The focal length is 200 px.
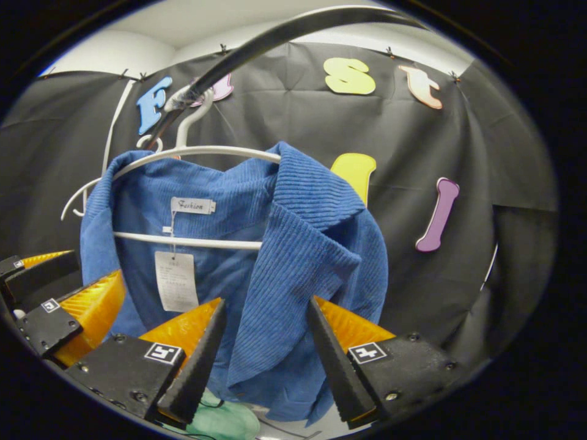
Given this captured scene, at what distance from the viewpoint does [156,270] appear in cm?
17.4

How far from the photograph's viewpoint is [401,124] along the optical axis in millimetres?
552

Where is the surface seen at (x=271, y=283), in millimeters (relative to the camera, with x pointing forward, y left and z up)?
(135, 15, -52)

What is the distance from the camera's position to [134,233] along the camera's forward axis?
0.559 feet

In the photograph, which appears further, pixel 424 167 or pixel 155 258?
pixel 424 167

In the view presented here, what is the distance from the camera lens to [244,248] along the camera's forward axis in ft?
0.58

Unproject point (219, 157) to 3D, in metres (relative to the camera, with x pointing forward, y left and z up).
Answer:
(0.579, 0.234, 0.235)

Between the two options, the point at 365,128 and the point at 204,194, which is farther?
the point at 365,128

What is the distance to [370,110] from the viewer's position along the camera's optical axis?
568mm

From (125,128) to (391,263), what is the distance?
133.0cm

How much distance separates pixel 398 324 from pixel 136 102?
67.33 inches

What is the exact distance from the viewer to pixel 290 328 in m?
0.14

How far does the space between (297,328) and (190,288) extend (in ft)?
0.42

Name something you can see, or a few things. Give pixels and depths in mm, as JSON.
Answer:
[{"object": "hanging blue jacket", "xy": [289, 256], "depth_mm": 132}]

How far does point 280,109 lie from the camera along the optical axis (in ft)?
1.91

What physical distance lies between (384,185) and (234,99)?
0.63m

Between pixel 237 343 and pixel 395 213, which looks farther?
pixel 395 213

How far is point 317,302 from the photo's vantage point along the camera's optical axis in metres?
0.13
